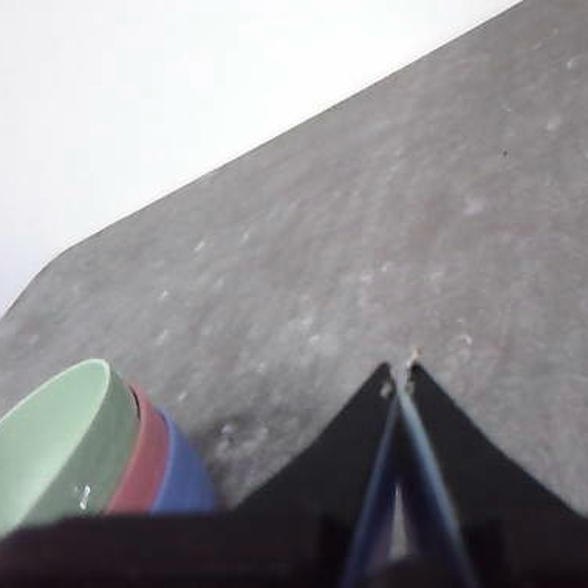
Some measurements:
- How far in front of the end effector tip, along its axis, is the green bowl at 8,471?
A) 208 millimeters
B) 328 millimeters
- A
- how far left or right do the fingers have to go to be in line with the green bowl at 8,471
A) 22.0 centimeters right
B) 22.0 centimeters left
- B
